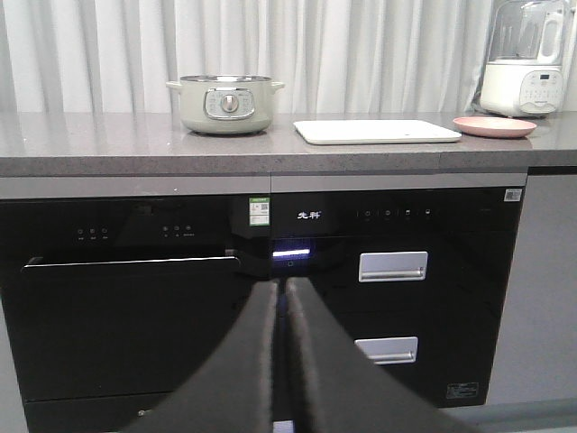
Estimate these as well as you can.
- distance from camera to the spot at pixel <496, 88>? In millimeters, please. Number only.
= 1451
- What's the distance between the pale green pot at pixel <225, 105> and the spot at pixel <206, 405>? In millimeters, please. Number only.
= 1020
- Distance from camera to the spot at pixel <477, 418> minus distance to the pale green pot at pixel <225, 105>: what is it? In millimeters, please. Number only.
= 198
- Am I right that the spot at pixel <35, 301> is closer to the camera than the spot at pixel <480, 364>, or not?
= yes
